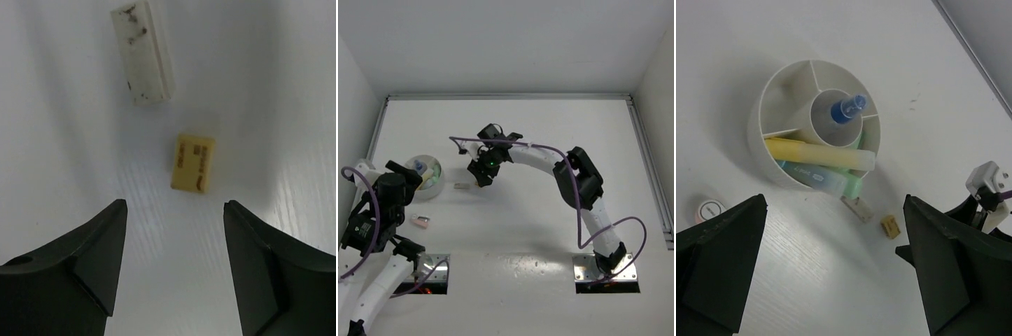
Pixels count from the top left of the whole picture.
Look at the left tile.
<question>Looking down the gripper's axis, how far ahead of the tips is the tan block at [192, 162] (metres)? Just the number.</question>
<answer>0.030</answer>
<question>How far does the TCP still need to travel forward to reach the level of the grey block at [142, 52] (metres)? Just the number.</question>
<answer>0.071</answer>
